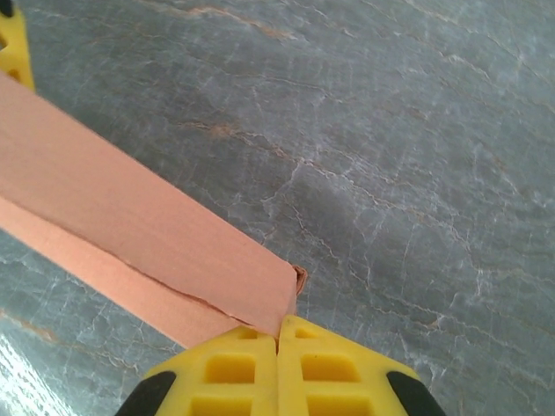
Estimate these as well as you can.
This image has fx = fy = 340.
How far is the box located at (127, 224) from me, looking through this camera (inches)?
It's 4.0in away.
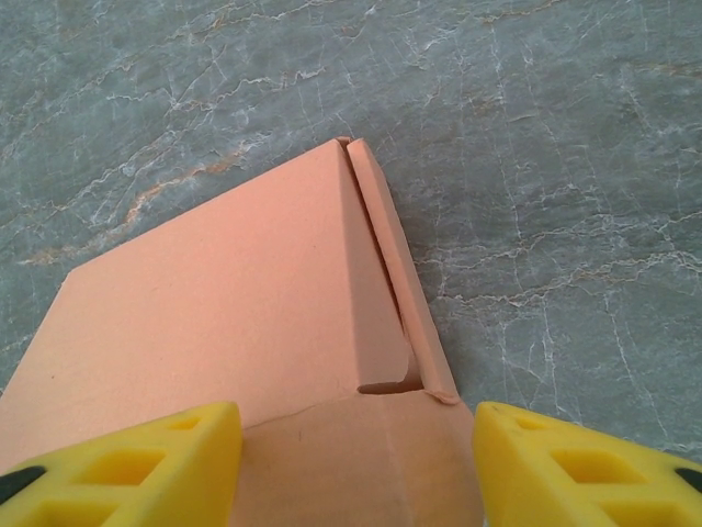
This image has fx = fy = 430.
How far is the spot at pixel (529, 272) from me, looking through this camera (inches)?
It's 6.6in away.
